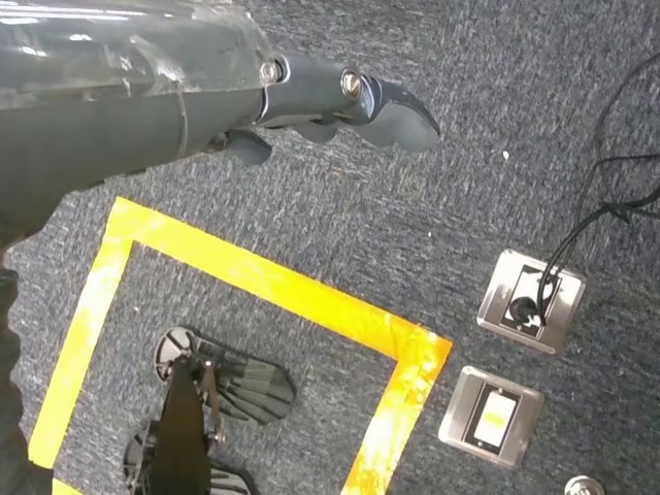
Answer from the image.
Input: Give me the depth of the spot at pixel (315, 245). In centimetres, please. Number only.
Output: 67.5
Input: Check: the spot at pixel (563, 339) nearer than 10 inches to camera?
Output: No
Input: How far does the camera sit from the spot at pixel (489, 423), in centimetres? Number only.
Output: 62.4
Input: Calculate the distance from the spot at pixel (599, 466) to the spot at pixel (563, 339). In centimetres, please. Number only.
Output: 17.4
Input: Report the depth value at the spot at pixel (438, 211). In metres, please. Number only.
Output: 0.640
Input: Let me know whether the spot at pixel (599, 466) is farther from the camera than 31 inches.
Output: No
